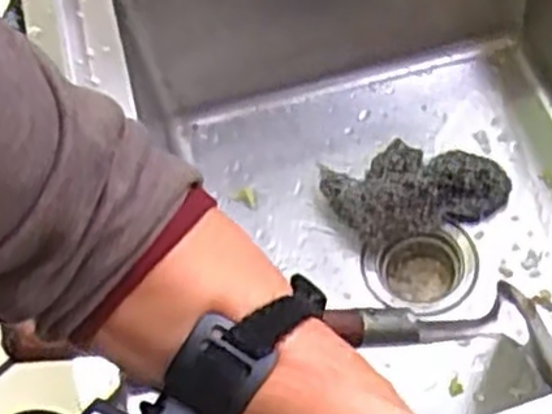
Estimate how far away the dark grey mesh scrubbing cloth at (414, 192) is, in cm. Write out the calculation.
Opposite edges: (328, 206), (501, 166)
Actual size ~ 17.9 cm
Size in pixels = sqrt((501 - 328)**2 + (206 - 166)**2) = 178 px
Focal length ~ 880 px
Depth = focal length * actual size / size in pixels = 880 * 17.9 / 178 = 88.5 cm
